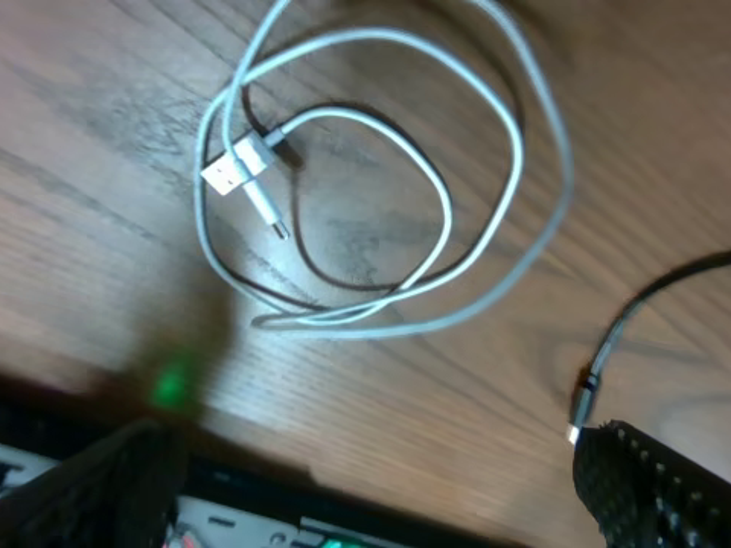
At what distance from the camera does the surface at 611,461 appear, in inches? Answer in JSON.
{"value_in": 3.4}
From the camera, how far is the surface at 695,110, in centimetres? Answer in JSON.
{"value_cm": 18.0}
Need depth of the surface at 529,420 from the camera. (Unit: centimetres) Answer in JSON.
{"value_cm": 28.0}
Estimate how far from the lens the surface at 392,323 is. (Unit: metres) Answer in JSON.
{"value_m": 0.235}
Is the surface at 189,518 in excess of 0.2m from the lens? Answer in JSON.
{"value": true}
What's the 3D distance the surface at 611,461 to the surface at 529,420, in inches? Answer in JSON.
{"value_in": 8.1}
